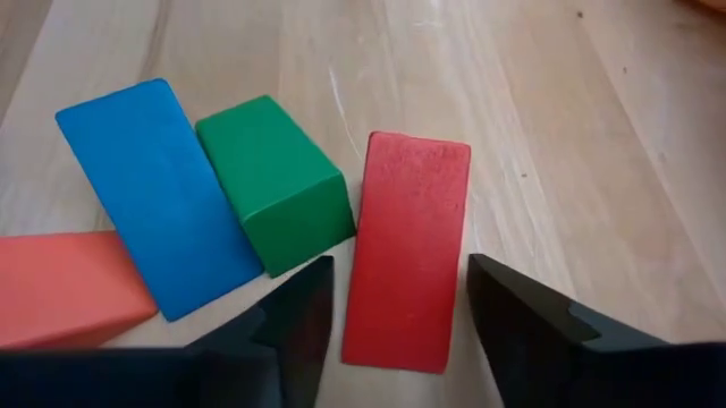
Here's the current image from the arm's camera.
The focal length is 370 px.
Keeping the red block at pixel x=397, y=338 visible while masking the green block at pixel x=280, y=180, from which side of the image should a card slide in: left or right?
Left.
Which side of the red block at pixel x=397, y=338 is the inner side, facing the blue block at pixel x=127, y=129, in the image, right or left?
Left.
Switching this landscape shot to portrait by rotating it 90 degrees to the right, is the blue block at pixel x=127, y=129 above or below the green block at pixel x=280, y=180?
Above.
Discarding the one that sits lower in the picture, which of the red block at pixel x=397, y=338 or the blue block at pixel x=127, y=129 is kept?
The blue block.
